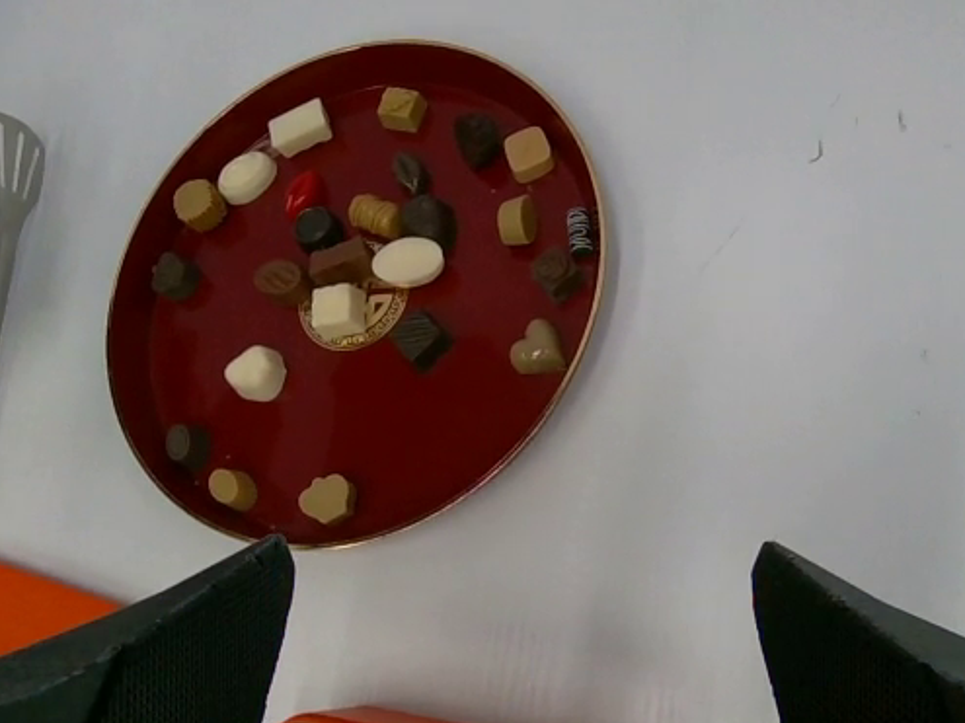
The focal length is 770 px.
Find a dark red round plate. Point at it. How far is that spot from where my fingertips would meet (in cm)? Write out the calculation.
Where the fingertips would meet: pixel (518, 559), depth ≈ 14.9 cm
Dark red round plate: pixel (414, 439), depth ≈ 40.7 cm
Ahead = object depth − fingertip depth = 40.7 − 14.9 = 25.8 cm
Right of the fingertips ≈ -6.0 cm
Down from the fingertips ≈ -3.2 cm
Distance = √(ahead² + right² + down²) = √(25.8² + (-6.0)² + (-3.2)²) = 26.7 cm
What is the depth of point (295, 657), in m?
0.40
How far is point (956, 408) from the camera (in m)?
0.34
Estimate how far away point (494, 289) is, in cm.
41.5
